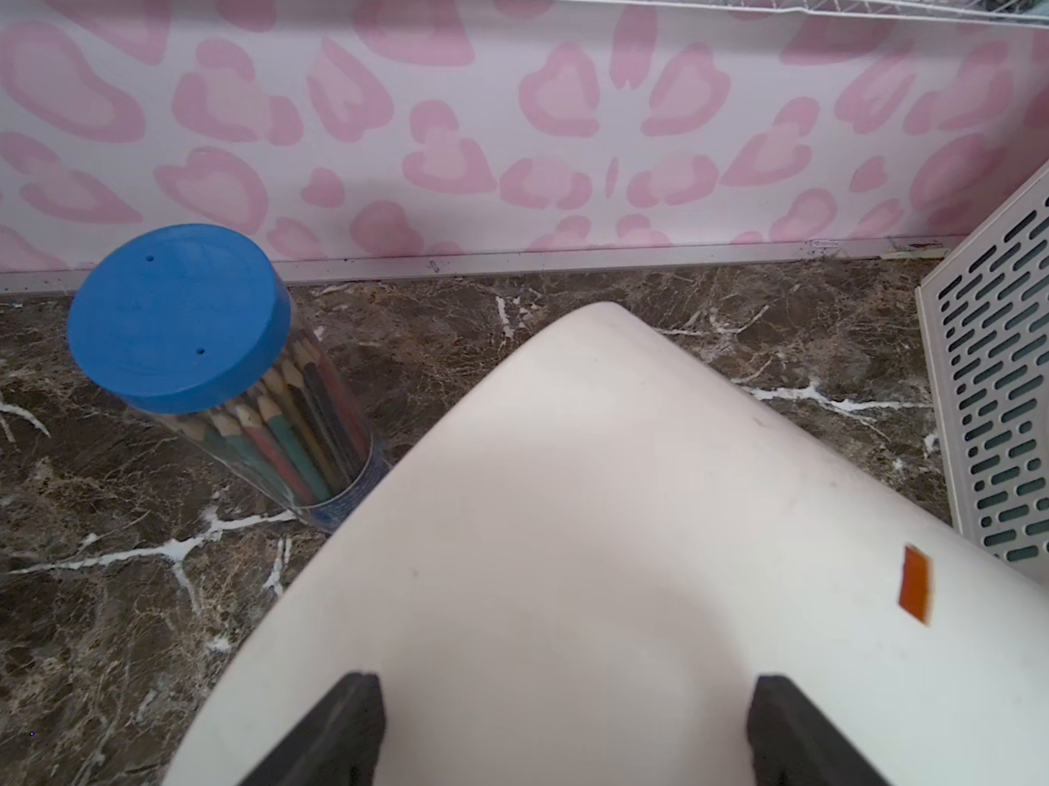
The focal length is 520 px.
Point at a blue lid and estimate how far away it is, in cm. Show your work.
Location: (181, 308)
Opposite edges: (131, 241), (225, 401)
Apparent span = sqrt((225 - 131)**2 + (401 - 241)**2) = 186 px
True span ~ 6.4 cm
Distance from the camera = focal length * true span / apparent span = 520 * 6.4 / 186 = 17.9 cm
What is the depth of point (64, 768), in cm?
28.9
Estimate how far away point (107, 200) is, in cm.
36.2
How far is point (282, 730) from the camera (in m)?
0.087
